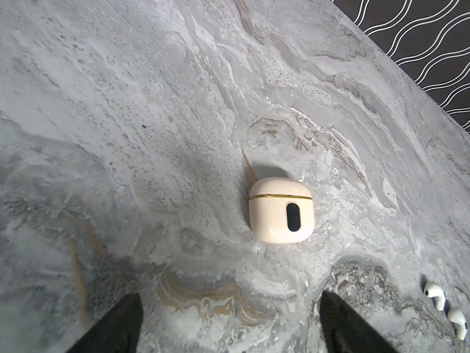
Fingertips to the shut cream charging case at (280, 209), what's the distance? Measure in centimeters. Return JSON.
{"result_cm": 7.5}
